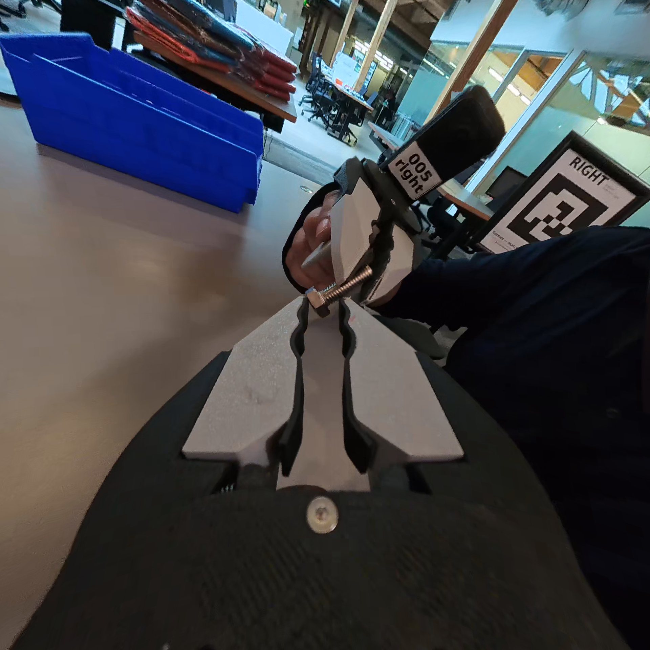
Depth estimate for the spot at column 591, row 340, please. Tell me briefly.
The depth of the spot at column 591, row 340 is 27.8 centimeters.
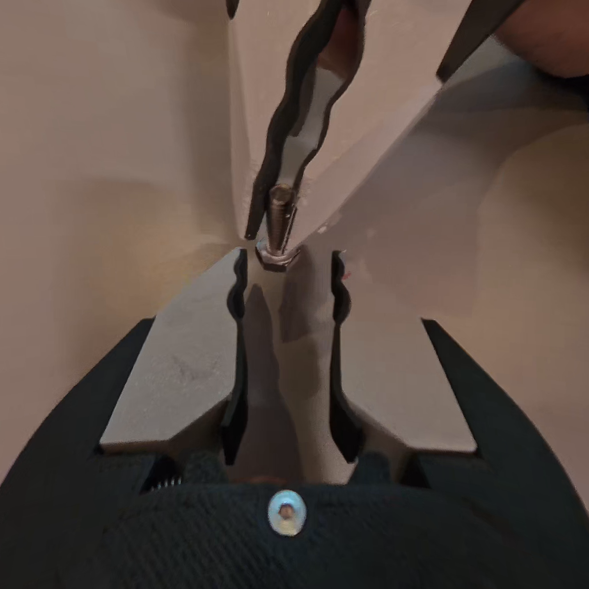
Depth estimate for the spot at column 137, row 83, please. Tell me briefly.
The depth of the spot at column 137, row 83 is 20.4 centimeters.
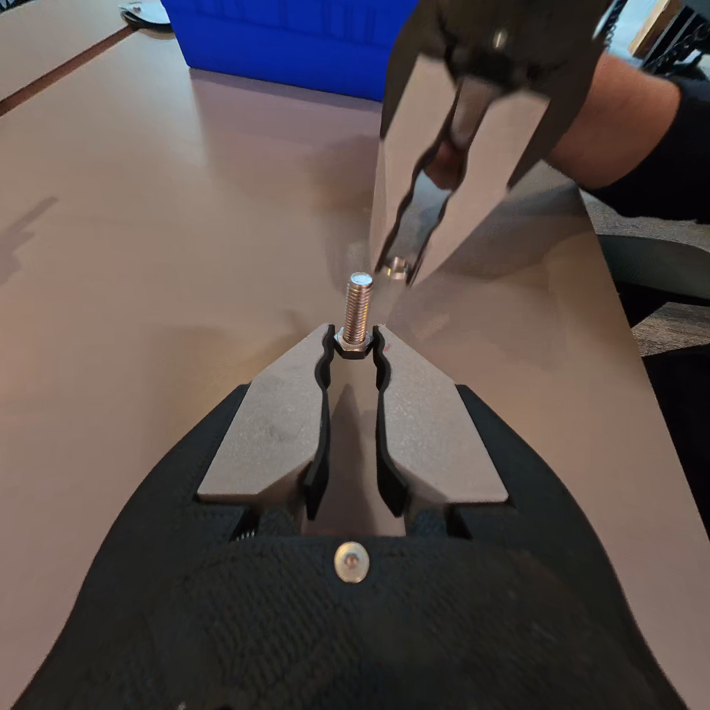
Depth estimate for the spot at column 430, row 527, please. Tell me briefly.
The depth of the spot at column 430, row 527 is 5.8 centimeters.
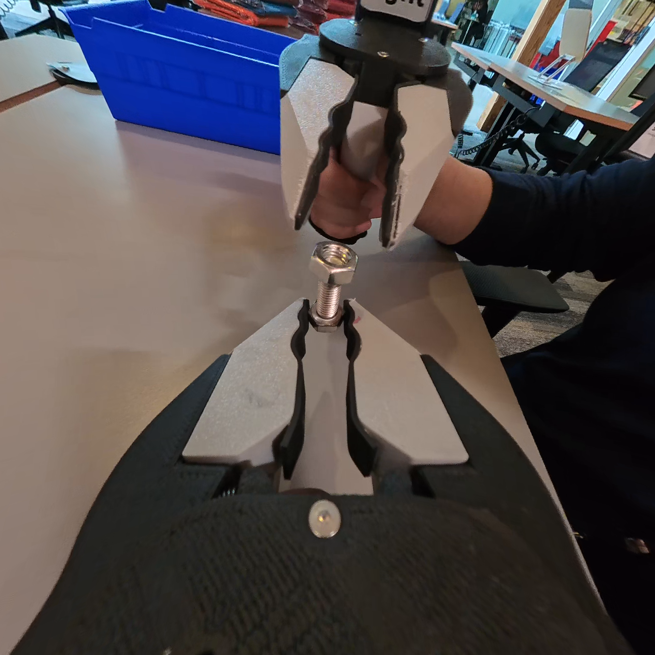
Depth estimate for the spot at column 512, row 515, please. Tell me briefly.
The depth of the spot at column 512, row 515 is 5.4 centimeters.
